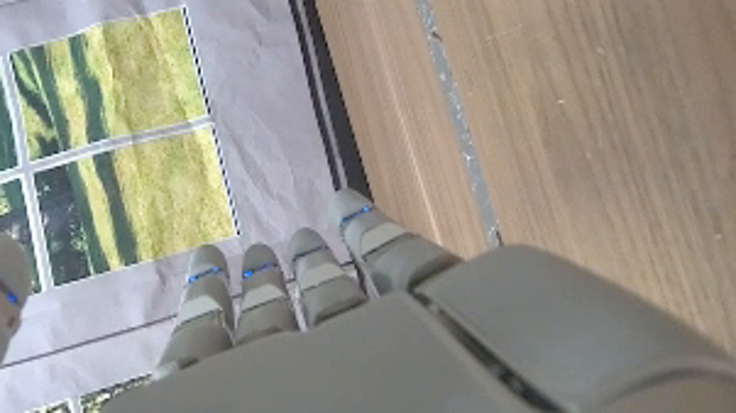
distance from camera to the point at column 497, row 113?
Maybe 284 millimetres.
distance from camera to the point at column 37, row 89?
Maybe 492 millimetres.
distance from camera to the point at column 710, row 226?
Maybe 188 millimetres.
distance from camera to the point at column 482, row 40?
Maybe 276 millimetres.
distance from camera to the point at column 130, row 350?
Maybe 490 millimetres.
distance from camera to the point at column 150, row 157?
Maybe 512 millimetres.
